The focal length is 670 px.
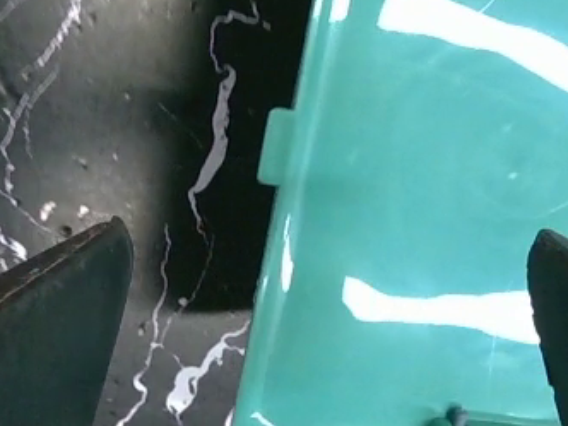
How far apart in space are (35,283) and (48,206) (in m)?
0.136

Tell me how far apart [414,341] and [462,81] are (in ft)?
0.278

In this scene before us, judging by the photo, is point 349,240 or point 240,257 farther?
point 240,257

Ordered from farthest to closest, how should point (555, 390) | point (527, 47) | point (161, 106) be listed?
point (161, 106) > point (527, 47) > point (555, 390)

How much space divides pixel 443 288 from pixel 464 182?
0.035m

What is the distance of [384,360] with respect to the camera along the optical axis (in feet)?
0.719

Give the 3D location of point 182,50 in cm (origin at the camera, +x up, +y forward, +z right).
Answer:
(5.8, 23.8, -3.6)

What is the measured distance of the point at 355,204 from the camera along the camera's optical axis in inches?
7.98

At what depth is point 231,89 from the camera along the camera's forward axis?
24.9 cm

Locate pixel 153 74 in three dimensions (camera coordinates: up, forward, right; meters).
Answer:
(0.049, 0.237, -0.046)

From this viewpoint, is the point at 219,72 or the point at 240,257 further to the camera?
the point at 240,257

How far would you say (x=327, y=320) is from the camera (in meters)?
0.211

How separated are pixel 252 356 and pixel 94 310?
0.072 m

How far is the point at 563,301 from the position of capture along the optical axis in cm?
12.2

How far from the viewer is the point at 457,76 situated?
0.649 ft

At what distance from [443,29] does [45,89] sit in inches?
5.19

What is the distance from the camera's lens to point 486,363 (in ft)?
0.739

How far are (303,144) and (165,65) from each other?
0.075 m

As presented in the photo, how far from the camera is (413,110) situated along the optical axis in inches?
7.81

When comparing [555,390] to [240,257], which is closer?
[555,390]

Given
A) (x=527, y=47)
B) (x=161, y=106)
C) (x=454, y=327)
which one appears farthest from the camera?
(x=161, y=106)

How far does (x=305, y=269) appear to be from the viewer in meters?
0.205

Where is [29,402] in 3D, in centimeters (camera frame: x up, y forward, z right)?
(-2.9, 10.7, -3.8)
